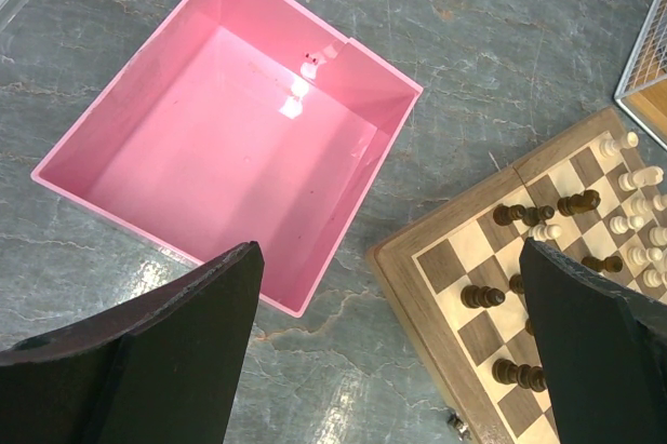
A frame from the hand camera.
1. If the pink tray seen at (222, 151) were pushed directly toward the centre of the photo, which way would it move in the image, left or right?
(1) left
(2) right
(2) right
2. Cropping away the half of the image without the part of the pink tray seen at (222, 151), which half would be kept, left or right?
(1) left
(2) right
(1) left
